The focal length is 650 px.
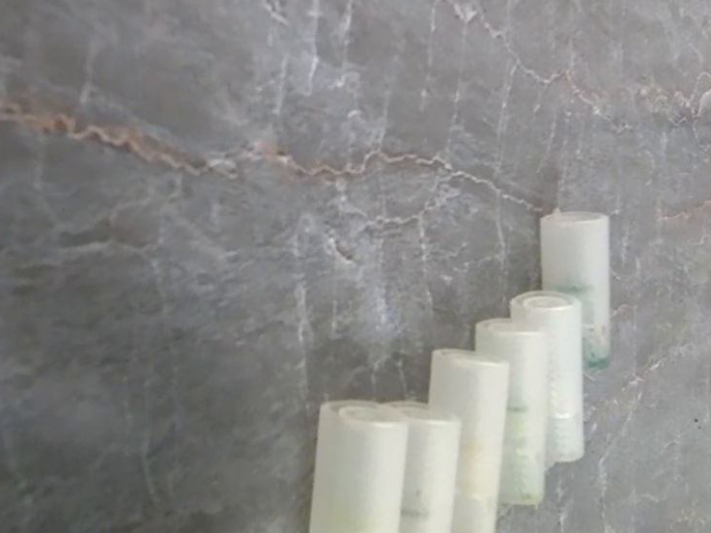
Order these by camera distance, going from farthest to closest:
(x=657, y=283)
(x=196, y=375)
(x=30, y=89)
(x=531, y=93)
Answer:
1. (x=657, y=283)
2. (x=531, y=93)
3. (x=196, y=375)
4. (x=30, y=89)

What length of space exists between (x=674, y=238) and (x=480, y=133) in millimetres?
133

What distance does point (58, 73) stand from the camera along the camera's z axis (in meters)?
0.07

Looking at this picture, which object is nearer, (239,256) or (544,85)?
(239,256)

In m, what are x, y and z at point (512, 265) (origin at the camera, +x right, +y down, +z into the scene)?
(0.037, -0.001, 0.163)

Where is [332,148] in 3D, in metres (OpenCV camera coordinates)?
(-0.004, -0.020, 0.113)

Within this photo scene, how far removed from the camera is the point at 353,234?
119 millimetres

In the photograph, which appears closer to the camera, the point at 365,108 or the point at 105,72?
the point at 105,72

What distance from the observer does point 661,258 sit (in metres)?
0.24

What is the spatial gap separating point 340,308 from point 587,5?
11.6 centimetres

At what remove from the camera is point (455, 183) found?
14.2cm

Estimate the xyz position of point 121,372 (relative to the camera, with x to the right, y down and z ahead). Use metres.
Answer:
(-0.032, 0.013, 0.086)

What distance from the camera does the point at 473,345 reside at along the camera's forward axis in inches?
6.05

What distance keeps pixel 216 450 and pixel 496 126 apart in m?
0.09

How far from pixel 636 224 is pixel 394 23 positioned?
0.13 m

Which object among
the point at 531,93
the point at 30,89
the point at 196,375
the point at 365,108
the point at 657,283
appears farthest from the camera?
the point at 657,283

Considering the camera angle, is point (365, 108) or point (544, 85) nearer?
point (365, 108)

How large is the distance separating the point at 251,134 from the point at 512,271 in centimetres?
8.6

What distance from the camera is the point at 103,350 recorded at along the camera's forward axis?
3.30 inches

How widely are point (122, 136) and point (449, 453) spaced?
8.0 cm

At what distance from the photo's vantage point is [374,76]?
12.0 centimetres

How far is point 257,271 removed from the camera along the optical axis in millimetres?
103

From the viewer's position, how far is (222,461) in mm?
101
